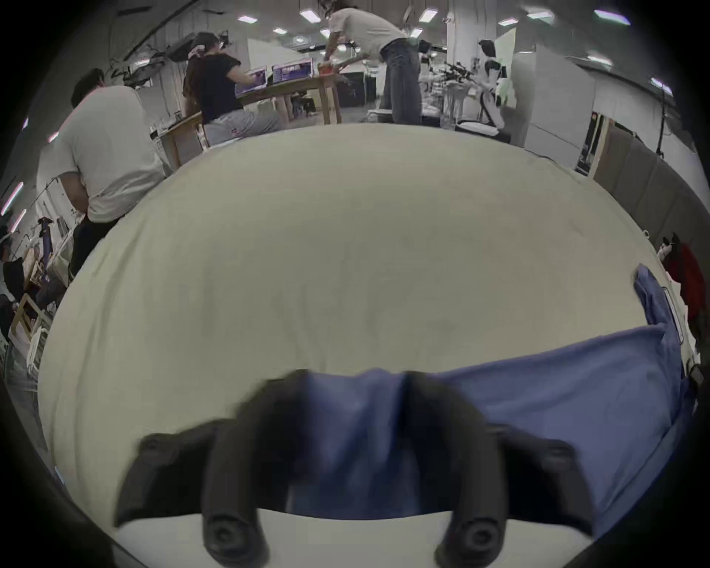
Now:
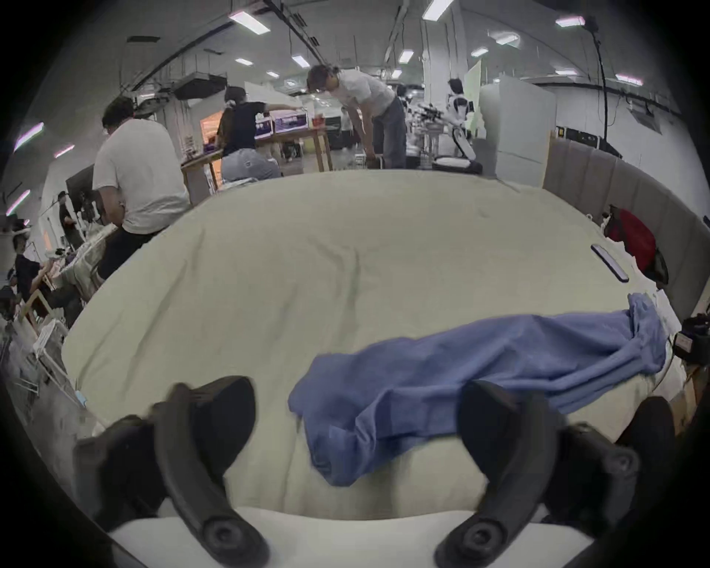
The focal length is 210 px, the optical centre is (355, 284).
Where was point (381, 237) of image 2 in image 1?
[436, 282]
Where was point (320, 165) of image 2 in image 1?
[327, 122]
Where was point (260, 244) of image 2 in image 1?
[183, 276]
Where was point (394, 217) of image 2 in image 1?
[450, 216]
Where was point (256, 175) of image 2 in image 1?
[246, 132]
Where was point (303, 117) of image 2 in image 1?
[307, 65]
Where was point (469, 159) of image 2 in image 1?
[497, 127]
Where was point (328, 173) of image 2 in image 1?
[332, 127]
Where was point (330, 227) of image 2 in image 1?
[315, 235]
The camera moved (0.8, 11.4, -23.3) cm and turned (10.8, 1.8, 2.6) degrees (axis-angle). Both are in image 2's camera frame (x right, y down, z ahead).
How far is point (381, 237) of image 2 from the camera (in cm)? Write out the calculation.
Same point in image 1: (436, 282)
Lens distortion: small
With the camera's turn undone = (436, 282) rotated by (-10.8, -1.8, -2.6) degrees = (430, 318)
Parallax in y = 318 − 237 = 81 px
Pixels from centre = 318 − 284 = 34 px
Depth = (focal length × move down − pixels from centre × move ahead) ÷ parallax = (210 × 11.4 − 34 × (-23.3)) ÷ 81 = (2394 − (-792.2)) ÷ 81 = 3186.2 ÷ 81 = 39.3 cm
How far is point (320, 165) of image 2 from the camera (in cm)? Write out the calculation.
Same point in image 1: (327, 122)
Lens distortion: too large to triangulate
Depth by eye ≈ 161.2 cm
